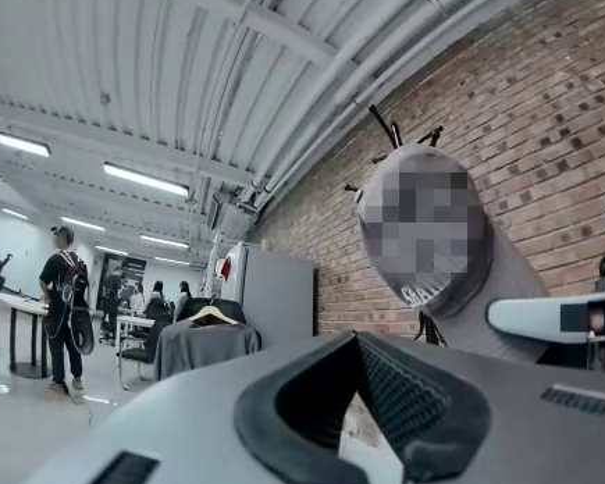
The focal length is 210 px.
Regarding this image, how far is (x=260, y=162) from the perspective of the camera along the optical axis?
287.2cm

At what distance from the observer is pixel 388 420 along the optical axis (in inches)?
2.93

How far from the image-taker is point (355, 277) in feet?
4.06

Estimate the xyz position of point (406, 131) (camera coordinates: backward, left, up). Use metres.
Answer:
(-1.066, -0.602, 0.682)

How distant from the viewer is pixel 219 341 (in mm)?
986

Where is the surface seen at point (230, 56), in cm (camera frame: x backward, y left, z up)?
(-144.5, 69.9, 152.9)

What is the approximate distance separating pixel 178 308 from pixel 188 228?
3891 mm

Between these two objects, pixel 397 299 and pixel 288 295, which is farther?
pixel 288 295

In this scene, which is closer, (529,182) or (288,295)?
(529,182)

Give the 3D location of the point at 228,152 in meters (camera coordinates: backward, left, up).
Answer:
(-2.717, 1.017, 1.173)

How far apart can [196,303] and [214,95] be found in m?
1.93

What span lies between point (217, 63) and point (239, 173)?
158.9 centimetres

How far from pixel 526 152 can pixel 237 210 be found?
3655mm

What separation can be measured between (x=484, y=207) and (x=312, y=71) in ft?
5.95

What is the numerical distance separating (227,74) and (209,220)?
288.2 cm

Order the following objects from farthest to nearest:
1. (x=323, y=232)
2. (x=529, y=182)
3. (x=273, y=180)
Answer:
(x=273, y=180), (x=323, y=232), (x=529, y=182)

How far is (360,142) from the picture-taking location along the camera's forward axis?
1512 millimetres

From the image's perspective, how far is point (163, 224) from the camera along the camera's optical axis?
4.24 m

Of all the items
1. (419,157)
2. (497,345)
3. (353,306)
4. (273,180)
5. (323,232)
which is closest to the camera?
(497,345)

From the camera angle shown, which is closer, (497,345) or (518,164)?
(497,345)

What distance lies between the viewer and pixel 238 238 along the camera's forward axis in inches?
171.48

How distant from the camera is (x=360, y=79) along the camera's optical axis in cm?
119.6

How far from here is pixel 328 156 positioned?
6.492 feet
